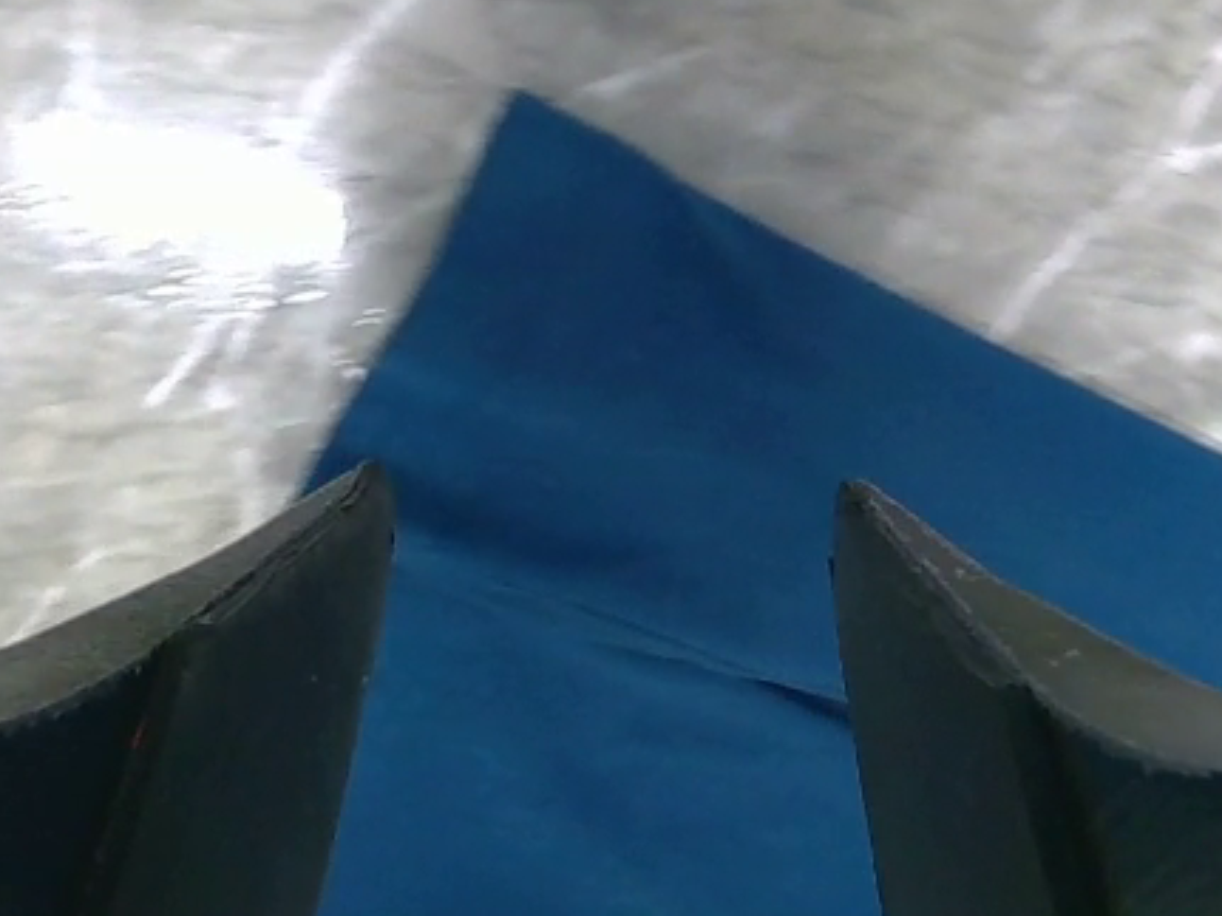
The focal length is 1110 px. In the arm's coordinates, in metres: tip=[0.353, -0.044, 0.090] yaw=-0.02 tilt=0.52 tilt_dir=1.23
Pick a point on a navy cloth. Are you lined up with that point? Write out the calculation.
Navy cloth: at (622, 398)
Going straight down, the gripper lands at: (558, 315)
Error right in the picture ≈ 0.012 m
Error up in the picture ≈ -0.019 m
Picture right, in the arm's axes = (cos(yaw), sin(yaw)) = (cos(-0.02), sin(-0.02)) = (1.000, -0.020)
Picture up, in the arm's axes = (-sin(yaw), cos(yaw)) = (0.020, 1.000)
Move = error right * picture right + error up * picture up = 0.012 * (1.000, -0.020) + (-0.019) * (0.020, 1.000) = (0.012, -0.019) m
Target = tip + move = (0.353, -0.044) + (0.012, -0.019) = (0.365, -0.063) m
Length of the move = sqrt(0.012^2 + (-0.019)^2) = 0.022 m
Lined up (within 0.02 m)? 0.022 >= 0.02, so no
